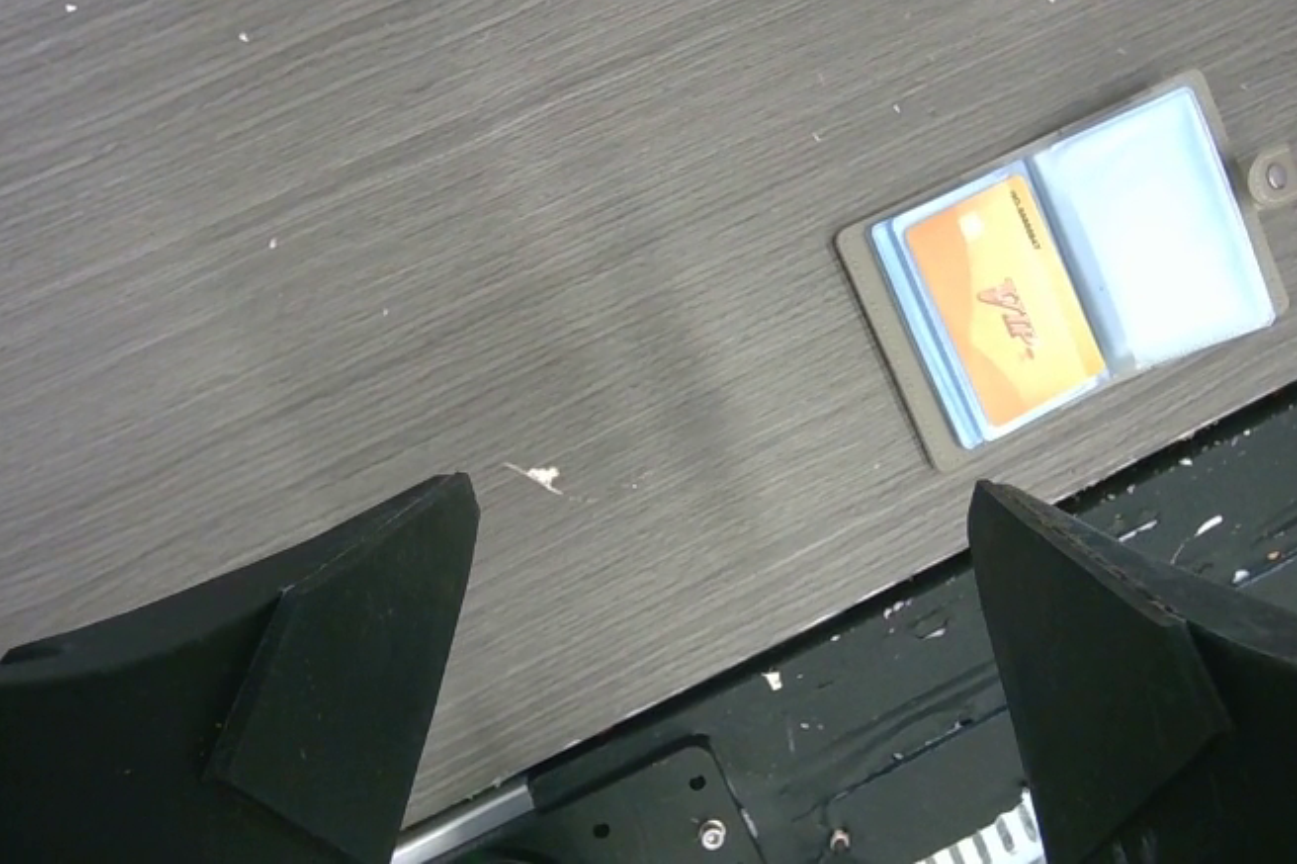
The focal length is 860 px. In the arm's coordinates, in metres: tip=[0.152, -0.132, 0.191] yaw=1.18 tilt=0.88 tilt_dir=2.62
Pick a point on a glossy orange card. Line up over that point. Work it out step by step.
Glossy orange card: pixel (983, 246)
Going straight down, the gripper lands at: (654, 439)
Offset right in the picture ≈ 0.125 m
Offset up in the picture ≈ 0.074 m
Picture right, in the arm's axes = (cos(yaw), sin(yaw)) = (cos(1.18), sin(1.18)) = (0.381, 0.925)
Picture up, in the arm's axes = (-sin(yaw), cos(yaw)) = (-0.925, 0.381)
Move = offset right × picture right + offset up × picture up = 0.125 × (0.381, 0.925) + 0.074 × (-0.925, 0.381) = (-0.021, 0.144) m
Target = tip + move = (0.152, -0.132) + (-0.021, 0.144) = (0.131, 0.012) m
Length of the move = √((-0.021)² + 0.144²) = 0.146 m
Lined up to begin with (within 0.02 m)? 0.146 ≥ 0.02, so no
